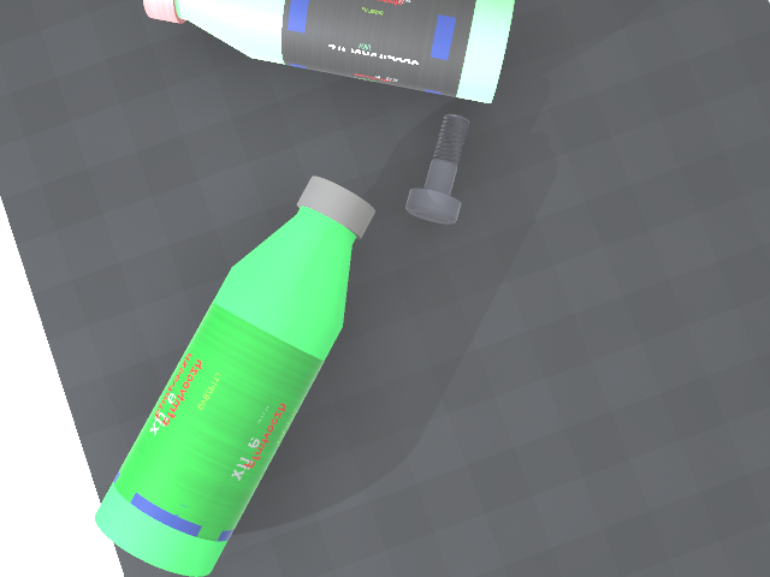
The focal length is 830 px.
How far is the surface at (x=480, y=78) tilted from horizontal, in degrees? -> around 58 degrees
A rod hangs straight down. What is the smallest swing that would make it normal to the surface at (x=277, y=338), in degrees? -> around 17 degrees
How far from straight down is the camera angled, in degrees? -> around 6 degrees
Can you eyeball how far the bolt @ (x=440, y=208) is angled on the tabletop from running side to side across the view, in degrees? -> around 75 degrees
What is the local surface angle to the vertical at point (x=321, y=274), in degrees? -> around 53 degrees
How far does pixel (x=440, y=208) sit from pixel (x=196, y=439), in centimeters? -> around 13.5 centimetres
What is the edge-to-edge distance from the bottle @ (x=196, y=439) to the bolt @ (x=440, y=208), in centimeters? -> around 1.5 centimetres
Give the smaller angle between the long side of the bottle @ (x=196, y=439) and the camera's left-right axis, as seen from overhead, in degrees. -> around 62 degrees
